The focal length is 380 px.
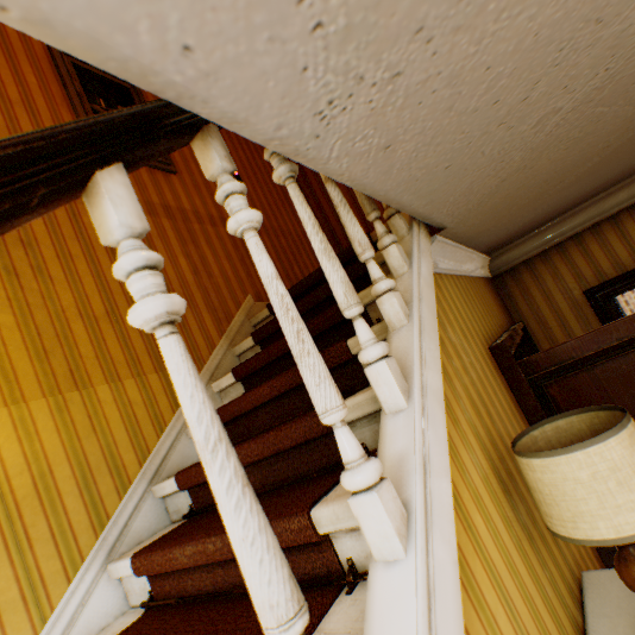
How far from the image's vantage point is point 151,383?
2.39 meters

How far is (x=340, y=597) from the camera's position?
1005mm

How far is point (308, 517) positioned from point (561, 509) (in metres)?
0.84

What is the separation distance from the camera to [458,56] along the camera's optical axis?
3.06ft

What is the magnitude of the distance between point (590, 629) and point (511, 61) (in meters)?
2.00

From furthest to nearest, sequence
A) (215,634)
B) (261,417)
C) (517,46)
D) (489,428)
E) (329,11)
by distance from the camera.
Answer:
(261,417)
(489,428)
(215,634)
(517,46)
(329,11)

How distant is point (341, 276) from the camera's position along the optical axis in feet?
3.90

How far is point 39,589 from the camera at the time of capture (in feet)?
5.04

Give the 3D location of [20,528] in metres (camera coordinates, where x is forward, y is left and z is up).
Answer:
(1.59, 1.28, -0.91)

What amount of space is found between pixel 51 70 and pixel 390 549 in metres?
3.94

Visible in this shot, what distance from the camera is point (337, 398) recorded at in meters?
0.84

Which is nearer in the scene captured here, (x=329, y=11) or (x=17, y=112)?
(x=329, y=11)

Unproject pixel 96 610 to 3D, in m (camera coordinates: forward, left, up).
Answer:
(1.63, 0.99, -1.32)

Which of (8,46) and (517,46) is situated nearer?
(517,46)

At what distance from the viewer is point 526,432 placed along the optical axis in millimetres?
1514

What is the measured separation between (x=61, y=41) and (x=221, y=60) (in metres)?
0.23

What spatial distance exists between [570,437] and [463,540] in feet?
2.51

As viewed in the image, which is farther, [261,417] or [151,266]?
[261,417]

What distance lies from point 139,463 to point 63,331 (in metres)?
0.86

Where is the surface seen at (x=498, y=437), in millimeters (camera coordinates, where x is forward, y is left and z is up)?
(1772, -862, -573)

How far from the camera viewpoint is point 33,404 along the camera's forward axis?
1857mm

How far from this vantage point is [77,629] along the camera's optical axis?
155 cm

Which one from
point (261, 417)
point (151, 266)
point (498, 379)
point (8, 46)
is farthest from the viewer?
point (8, 46)
